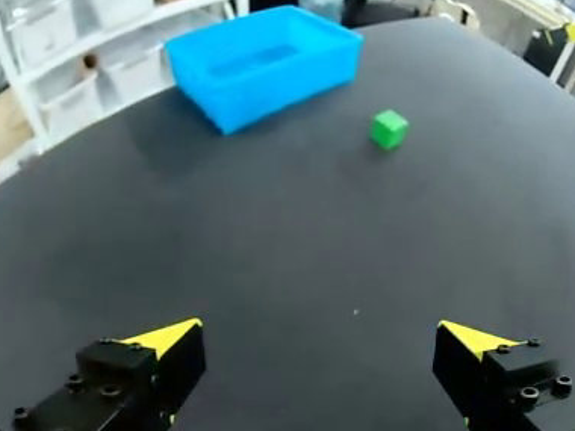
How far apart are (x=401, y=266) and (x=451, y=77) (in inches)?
15.82

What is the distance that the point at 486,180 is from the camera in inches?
13.05

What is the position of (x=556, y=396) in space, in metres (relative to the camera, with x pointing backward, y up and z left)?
(-0.043, -0.042, -0.058)

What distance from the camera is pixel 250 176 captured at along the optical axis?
1.075 ft

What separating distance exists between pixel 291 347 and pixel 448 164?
27.5 cm

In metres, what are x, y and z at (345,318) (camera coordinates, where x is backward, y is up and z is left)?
(-0.244, -0.083, -0.046)

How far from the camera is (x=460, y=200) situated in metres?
0.31

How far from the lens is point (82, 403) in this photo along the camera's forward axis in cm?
5.9

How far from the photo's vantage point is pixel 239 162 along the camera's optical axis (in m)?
0.34

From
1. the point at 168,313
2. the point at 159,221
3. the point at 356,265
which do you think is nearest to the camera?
the point at 168,313

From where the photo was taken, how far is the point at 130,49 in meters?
1.26

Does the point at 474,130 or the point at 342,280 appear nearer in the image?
the point at 342,280

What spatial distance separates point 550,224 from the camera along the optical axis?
0.29 meters

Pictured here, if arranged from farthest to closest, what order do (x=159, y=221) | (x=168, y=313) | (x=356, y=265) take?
(x=159, y=221), (x=356, y=265), (x=168, y=313)

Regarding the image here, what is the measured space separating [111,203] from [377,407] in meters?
0.32

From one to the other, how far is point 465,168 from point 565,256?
6.71 inches

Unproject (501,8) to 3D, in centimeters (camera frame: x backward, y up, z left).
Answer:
(-180.4, 175.8, -175.0)

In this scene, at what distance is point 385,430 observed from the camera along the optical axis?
0.626ft

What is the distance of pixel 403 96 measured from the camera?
42.4cm

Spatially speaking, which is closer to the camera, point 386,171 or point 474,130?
point 386,171

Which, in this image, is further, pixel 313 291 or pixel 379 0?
pixel 379 0

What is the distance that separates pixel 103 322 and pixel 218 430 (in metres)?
0.13

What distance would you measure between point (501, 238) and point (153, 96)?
0.49 metres
